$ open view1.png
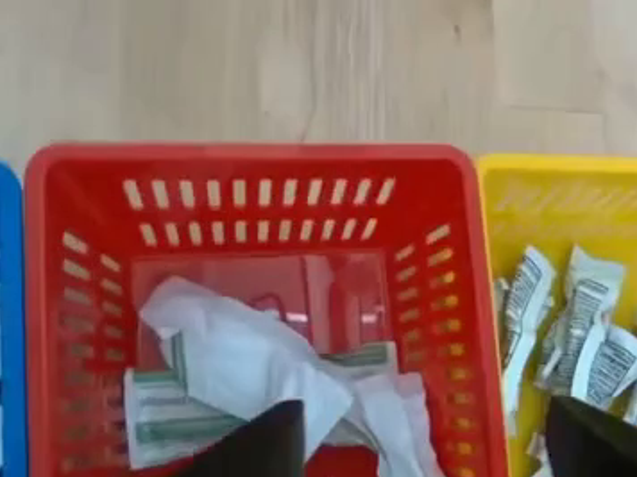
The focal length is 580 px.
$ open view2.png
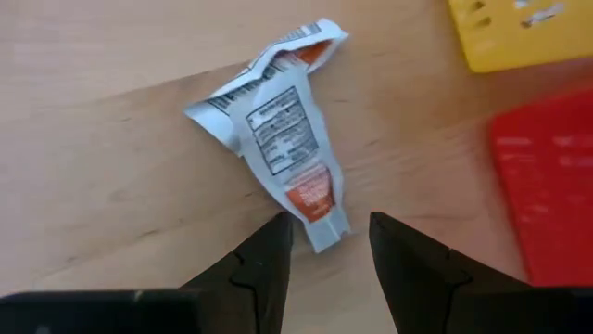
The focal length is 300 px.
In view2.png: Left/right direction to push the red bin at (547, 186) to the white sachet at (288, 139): left.
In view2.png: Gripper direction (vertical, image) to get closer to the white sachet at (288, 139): up.
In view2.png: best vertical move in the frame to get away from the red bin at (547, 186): down
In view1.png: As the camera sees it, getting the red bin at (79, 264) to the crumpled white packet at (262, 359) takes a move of 0.044 m right, 0.027 m down and 0.023 m forward.
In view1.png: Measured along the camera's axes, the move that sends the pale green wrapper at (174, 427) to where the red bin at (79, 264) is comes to 0.016 m left, 0.048 m up and 0.027 m back.
